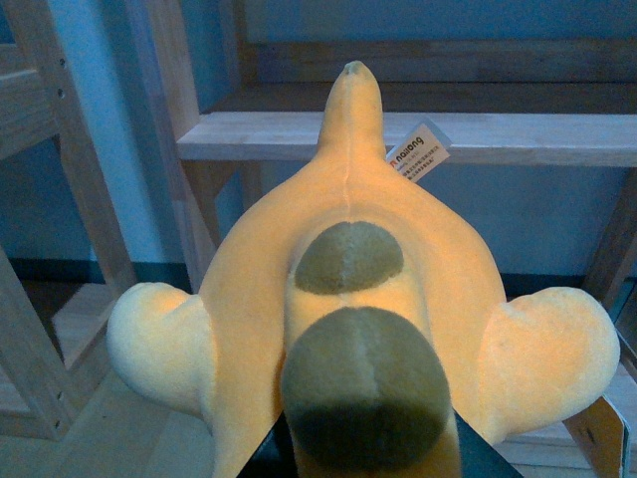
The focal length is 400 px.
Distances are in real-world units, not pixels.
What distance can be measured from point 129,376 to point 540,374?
13.0 cm

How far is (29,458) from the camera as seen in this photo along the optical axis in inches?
23.87

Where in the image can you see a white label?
(418, 151)

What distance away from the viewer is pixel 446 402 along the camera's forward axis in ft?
0.20

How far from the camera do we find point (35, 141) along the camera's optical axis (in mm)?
545

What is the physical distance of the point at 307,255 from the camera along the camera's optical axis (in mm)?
77

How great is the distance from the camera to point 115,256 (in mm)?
748

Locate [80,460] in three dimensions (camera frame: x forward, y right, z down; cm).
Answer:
(60.4, -36.8, 33.5)

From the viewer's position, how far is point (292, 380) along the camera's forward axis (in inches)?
2.49

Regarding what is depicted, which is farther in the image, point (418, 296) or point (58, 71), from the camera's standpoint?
point (58, 71)

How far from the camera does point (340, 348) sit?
0.203ft

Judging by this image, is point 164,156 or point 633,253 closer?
point 164,156

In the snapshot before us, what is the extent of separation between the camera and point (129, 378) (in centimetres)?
13.1

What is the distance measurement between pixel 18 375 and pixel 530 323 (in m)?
0.66

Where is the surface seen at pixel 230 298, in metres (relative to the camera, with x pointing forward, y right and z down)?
(0.127, -0.028, 0.018)

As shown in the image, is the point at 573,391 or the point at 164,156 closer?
the point at 573,391

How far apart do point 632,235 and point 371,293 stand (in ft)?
2.49

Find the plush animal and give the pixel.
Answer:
(348, 330)

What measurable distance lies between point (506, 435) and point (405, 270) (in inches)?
3.38

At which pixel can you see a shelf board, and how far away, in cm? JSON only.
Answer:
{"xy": [518, 137], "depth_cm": 35.3}
